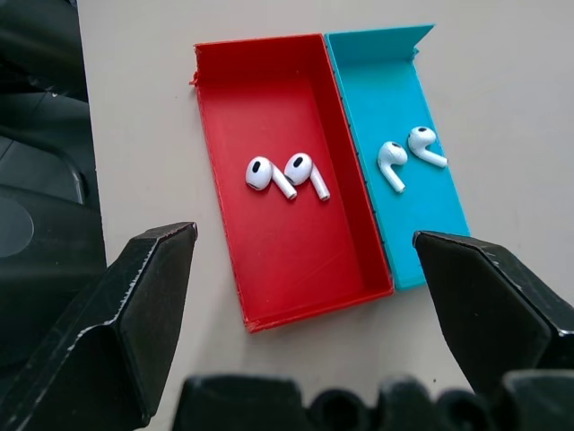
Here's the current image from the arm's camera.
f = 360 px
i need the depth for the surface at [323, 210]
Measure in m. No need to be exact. Around 0.20 meters
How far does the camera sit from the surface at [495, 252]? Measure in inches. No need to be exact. Around 3 inches
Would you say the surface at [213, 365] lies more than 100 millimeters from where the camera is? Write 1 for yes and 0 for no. 1
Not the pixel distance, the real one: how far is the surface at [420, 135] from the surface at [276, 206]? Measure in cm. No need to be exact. Around 10 centimeters
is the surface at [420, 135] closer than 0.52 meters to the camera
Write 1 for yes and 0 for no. 1
